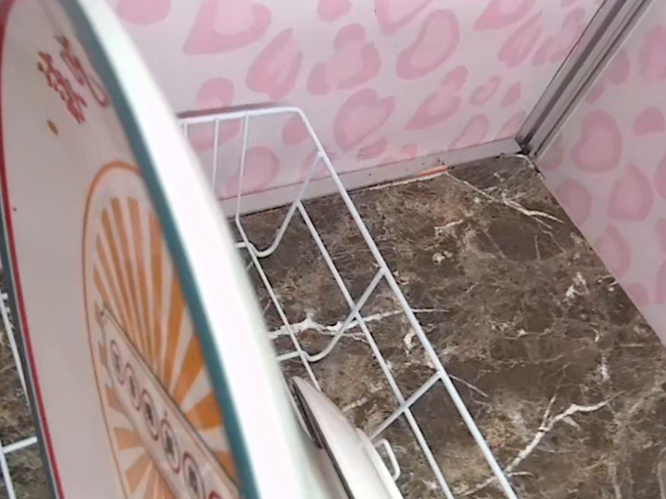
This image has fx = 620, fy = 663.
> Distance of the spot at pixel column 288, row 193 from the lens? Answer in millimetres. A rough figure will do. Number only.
647
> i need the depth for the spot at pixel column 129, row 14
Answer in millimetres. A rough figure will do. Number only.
447
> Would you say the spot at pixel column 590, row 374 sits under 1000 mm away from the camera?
yes
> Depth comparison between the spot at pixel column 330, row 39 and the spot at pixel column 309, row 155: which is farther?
spot at pixel column 309, row 155
